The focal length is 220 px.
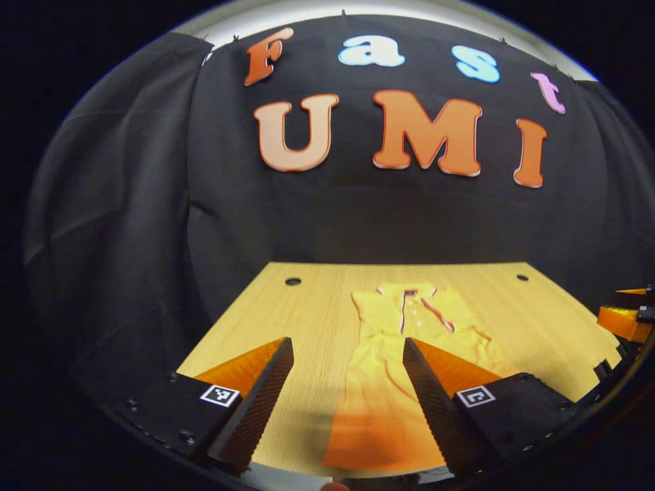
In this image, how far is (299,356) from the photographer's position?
385mm

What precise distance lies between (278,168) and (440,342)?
75.6 cm

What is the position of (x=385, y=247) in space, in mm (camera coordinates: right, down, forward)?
(209, 9, 763)

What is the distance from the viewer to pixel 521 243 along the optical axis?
62.8 cm

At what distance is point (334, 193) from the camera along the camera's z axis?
2.336ft

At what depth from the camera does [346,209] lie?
0.73m

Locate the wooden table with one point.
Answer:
(307, 307)

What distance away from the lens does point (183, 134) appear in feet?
2.05

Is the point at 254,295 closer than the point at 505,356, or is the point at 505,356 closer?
the point at 505,356

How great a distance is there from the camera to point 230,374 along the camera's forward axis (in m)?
0.09

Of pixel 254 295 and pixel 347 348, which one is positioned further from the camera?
pixel 254 295

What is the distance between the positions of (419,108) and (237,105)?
0.66m

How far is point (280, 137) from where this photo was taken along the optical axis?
66.0cm

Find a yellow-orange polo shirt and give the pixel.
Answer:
(389, 354)

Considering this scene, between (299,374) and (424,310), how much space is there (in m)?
0.36

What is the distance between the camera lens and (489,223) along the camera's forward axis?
64.5cm

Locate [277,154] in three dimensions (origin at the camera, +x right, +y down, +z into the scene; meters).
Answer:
(-0.180, -0.357, 0.686)

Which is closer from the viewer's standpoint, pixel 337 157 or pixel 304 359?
pixel 304 359

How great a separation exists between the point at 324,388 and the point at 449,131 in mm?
850
